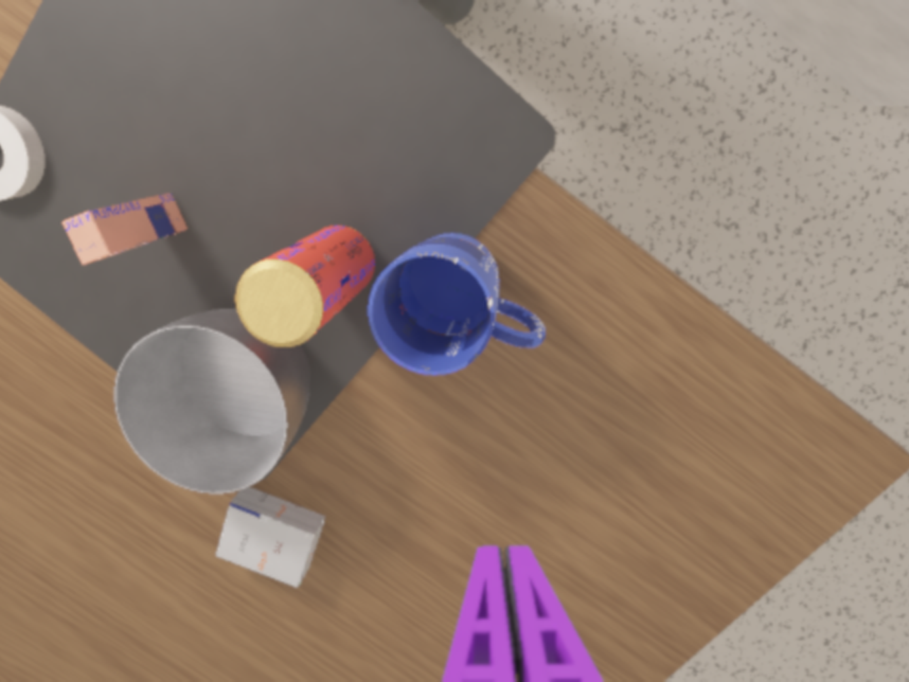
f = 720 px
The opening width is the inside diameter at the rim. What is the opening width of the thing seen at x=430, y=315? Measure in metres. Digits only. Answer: 0.074
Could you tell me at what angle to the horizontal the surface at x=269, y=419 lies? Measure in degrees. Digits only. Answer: 0
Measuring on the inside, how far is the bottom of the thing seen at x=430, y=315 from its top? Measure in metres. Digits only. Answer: 0.096
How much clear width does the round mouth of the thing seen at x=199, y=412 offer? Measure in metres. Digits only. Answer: 0.126
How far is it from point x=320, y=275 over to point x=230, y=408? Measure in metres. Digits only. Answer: 0.214
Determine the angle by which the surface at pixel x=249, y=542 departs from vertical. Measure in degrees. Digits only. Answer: 90
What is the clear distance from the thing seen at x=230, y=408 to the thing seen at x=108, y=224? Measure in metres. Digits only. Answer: 0.058
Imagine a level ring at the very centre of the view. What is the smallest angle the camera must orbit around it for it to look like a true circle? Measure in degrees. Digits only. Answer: 20
